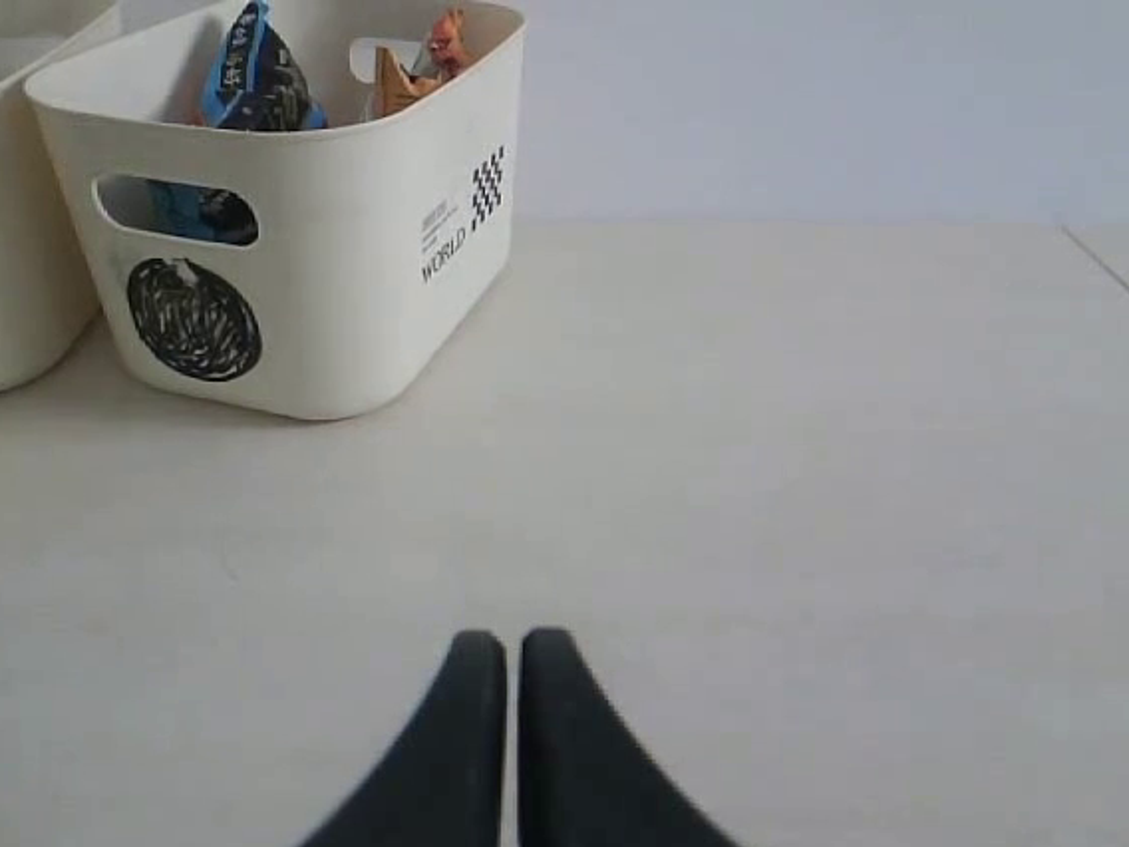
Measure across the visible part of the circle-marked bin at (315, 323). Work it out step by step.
Physical size ≈ 23.3 cm
Edges: (72, 209), (511, 209)
Apparent size = 511 − 72 = 439 px
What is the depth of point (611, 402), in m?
0.484
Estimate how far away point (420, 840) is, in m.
0.073
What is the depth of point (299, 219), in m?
0.395
